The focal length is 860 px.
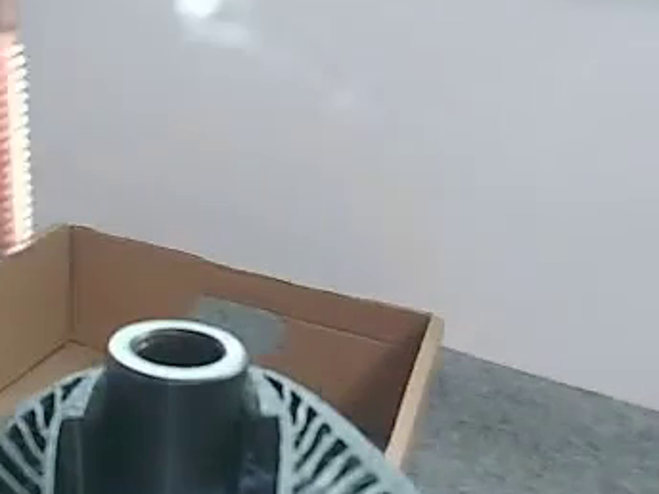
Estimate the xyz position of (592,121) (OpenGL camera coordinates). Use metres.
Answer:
(0.129, 0.062, -0.433)

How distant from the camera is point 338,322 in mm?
397

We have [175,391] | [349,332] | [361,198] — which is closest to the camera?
[175,391]

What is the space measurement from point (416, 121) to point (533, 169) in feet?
0.21

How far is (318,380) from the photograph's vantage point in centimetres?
41.1

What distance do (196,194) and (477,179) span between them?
0.17 m

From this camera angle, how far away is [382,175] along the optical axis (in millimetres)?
478

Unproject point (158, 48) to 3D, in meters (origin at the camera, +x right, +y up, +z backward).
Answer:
(-0.099, 0.115, -0.492)

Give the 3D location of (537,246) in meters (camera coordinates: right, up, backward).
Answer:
(0.110, 0.001, -0.466)

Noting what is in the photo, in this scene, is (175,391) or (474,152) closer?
(175,391)

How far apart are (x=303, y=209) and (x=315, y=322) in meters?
0.12

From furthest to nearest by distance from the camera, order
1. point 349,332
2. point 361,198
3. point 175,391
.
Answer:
1. point 361,198
2. point 349,332
3. point 175,391

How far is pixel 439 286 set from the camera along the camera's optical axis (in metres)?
0.49

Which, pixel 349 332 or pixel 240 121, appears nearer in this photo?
pixel 349 332

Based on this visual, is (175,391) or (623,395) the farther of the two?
(623,395)

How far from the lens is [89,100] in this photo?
52.0 centimetres

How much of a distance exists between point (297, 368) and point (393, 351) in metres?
0.05

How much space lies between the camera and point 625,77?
42.0cm

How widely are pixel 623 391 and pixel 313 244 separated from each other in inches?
7.40

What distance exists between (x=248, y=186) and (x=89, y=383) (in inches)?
15.26

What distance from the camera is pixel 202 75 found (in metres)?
0.49

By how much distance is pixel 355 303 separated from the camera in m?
0.39

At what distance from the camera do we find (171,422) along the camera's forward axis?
0.11 meters
